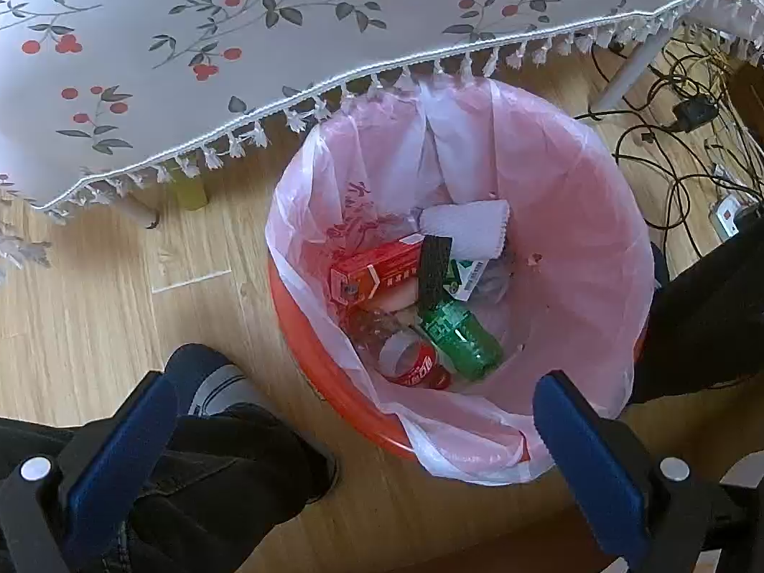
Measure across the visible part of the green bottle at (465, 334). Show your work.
Physical size ~ 5.7 cm
Opposite edges: (443, 353), (479, 323)
Size in pixels = sqrt((479 - 443)**2 + (353 - 323)**2) = 47 px
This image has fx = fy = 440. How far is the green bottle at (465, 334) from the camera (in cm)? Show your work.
Distance from the camera = focal length * physical size / size in pixels = 440 * 5.7 / 47 = 53.4 cm
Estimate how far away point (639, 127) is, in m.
0.623
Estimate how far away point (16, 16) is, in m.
0.143
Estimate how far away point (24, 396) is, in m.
0.569
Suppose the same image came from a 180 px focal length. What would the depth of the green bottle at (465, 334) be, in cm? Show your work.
Distance from the camera = focal length * physical size / size in pixels = 180 * 5.7 / 47 = 21.8 cm
